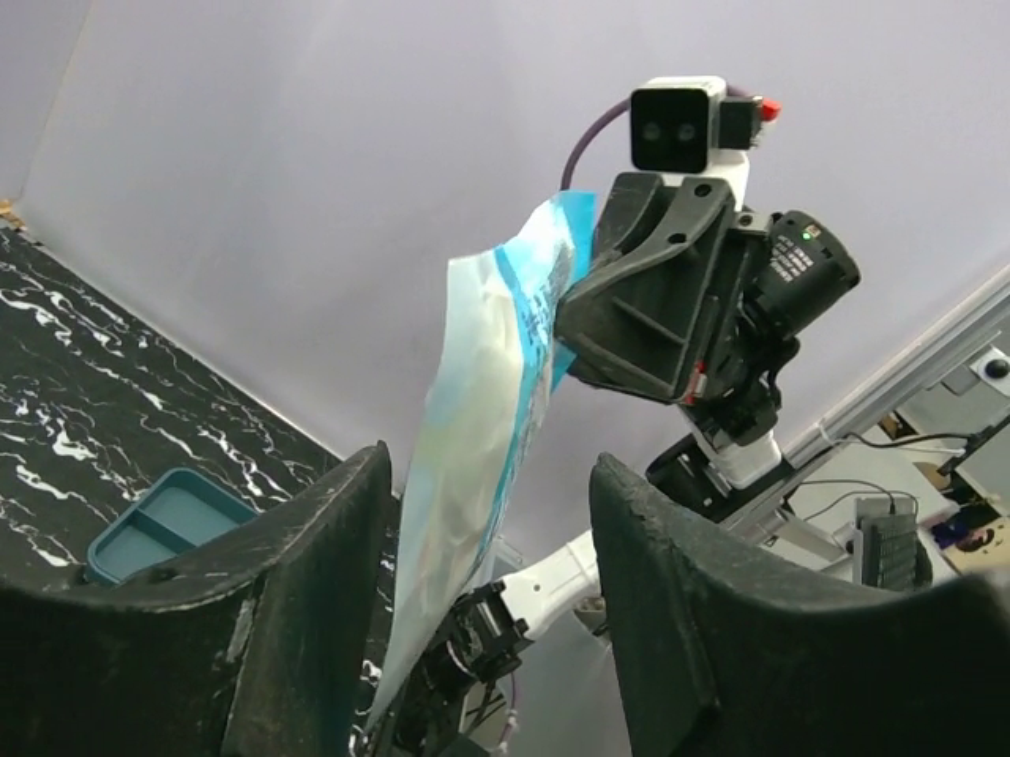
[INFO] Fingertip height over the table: 478 mm
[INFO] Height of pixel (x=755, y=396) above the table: 492 mm
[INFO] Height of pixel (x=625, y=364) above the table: 489 mm
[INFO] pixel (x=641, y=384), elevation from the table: 485 mm
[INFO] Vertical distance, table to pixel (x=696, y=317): 518 mm
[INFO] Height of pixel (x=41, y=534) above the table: 0 mm
